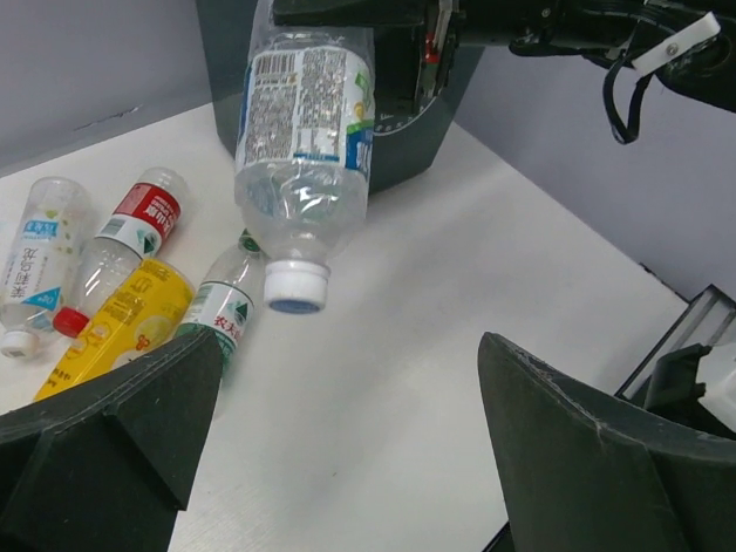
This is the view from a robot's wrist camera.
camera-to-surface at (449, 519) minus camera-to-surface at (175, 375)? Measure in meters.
Roughly 0.377 meters.
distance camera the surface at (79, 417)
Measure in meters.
Roughly 0.081 meters.
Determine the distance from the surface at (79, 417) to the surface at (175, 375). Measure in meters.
Roughly 0.035 meters.
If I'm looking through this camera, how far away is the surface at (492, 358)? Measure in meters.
Roughly 0.131 meters.
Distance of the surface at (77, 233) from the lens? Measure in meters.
Roughly 0.558 meters.
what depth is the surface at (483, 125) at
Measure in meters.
Roughly 0.880 meters.
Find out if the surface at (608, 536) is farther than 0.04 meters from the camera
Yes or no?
Yes.
